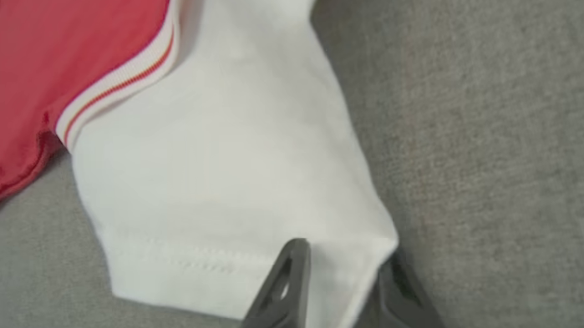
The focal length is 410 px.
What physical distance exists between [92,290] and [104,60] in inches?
3.45

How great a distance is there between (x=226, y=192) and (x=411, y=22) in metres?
0.062

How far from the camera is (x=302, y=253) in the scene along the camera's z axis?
86 mm

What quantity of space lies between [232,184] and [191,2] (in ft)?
0.181

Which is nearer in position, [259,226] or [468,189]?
[468,189]

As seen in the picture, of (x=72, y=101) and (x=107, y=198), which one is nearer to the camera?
(x=107, y=198)

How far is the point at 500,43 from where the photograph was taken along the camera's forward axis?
0.278 ft

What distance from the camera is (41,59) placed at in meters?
0.241

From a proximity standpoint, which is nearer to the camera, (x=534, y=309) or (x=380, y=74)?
(x=534, y=309)

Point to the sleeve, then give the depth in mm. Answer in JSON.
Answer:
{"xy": [210, 150], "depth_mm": 117}

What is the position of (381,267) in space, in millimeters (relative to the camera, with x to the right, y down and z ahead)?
(19, 21, 82)

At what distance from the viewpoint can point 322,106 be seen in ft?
0.312

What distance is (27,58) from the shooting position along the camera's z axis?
265mm

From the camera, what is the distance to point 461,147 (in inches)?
3.29

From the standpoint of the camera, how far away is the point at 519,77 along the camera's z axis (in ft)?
0.264

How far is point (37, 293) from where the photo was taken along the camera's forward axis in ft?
0.601

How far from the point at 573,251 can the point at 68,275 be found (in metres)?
0.176

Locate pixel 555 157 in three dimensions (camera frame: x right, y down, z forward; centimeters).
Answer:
(4.9, -0.1, 7.2)
